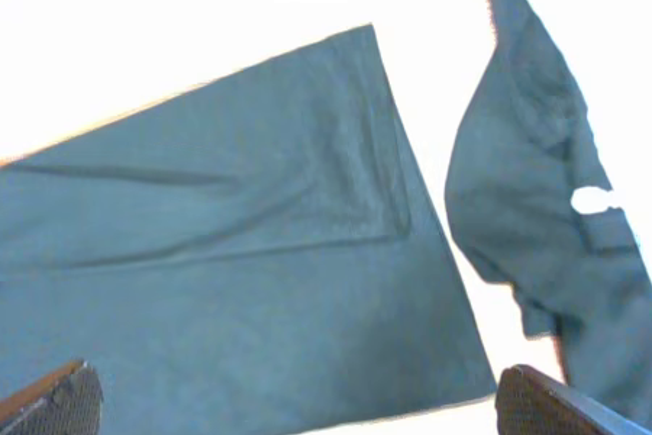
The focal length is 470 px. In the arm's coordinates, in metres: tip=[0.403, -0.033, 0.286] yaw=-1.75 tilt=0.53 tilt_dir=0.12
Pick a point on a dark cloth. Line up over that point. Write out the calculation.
Dark cloth: pixel (559, 253)
Spot straight below the gripper: (359, 285)
Offset right in the image ≈ 0.143 m
Offset up in the image ≈ 0.027 m
Image right, in the arm's axes = (cos(yaw), sin(yaw)) = (cos(-1.75), sin(-1.75)) = (-0.178, -0.984)
Image up, in the arm's axes = (-sin(yaw), cos(yaw)) = (0.984, -0.178)
Move = offset right × image right + offset up × image up = 0.143 × (-0.178, -0.984) + 0.027 × (0.984, -0.178) = (0.001, -0.146) m
New position = tip + move = (0.403, -0.033) + (0.001, -0.146) = (0.404, -0.179) m
Distance to move = √(0.001² + (-0.146)²) = 0.146 m
Already lined up (within 0.02 m)? 0.146 ≥ 0.02, so no
